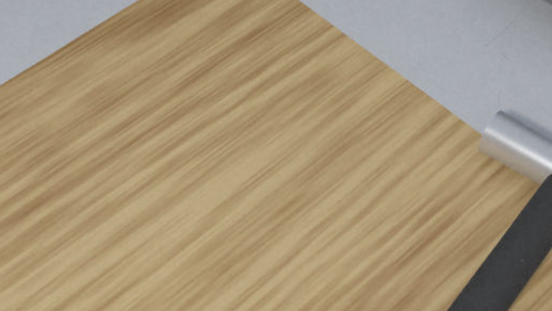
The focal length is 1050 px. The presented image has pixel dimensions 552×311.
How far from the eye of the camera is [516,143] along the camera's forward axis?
58.0cm

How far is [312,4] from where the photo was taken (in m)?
0.681

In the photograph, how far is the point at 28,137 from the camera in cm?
61.4

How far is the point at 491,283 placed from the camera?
52.4 cm

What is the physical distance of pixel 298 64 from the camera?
64.9 cm

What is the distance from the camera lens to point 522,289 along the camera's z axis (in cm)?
53.6

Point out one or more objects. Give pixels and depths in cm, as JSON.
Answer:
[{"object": "hammer", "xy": [506, 272], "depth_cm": 52.8}]

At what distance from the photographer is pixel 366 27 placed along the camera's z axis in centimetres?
66.9
